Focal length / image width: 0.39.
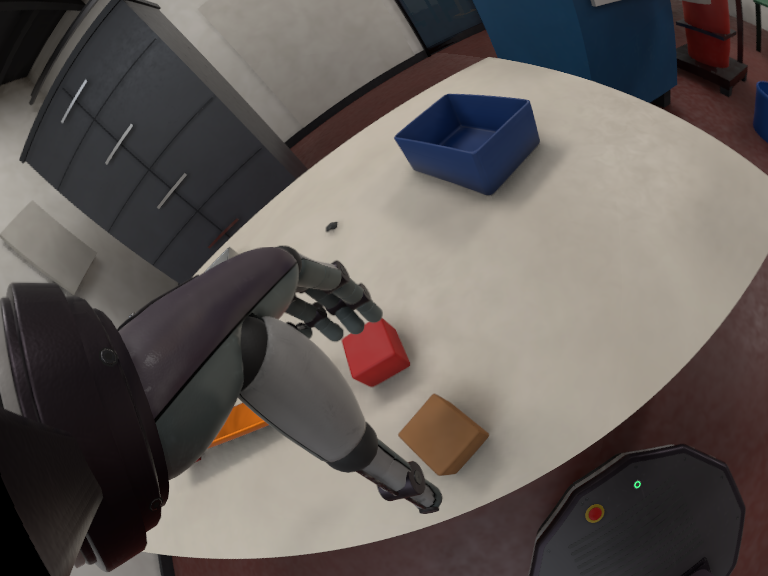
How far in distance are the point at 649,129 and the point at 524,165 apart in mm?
254

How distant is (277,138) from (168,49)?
4.141ft

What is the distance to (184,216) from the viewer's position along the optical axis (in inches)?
74.22

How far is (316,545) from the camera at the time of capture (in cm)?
27.4

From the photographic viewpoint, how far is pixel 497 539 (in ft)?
2.23

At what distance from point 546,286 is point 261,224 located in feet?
2.50

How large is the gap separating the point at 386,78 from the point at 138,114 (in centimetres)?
319.7

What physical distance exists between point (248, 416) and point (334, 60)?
412.0cm

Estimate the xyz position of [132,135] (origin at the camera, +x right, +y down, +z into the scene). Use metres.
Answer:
(-1.672, -1.014, 1.335)

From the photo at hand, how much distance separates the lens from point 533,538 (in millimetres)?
628

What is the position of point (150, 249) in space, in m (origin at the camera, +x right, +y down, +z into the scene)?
(-1.893, -0.312, 1.932)

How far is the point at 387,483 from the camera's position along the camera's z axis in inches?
4.27

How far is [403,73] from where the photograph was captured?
10.872 feet

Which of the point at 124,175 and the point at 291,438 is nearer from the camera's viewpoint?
the point at 291,438

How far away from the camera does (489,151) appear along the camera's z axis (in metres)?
0.37

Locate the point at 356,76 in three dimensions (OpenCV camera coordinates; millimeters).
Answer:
(-363, -2791, 3308)

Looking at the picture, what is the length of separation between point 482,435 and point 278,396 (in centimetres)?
22.8

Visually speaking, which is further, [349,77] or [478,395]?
[349,77]

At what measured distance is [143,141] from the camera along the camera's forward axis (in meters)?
1.40

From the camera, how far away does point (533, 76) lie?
1.805 feet

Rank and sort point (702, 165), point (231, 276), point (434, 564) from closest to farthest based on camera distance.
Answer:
point (231, 276) < point (702, 165) < point (434, 564)

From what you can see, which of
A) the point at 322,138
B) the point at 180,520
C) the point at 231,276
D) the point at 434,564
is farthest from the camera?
the point at 322,138

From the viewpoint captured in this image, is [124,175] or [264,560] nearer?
[264,560]
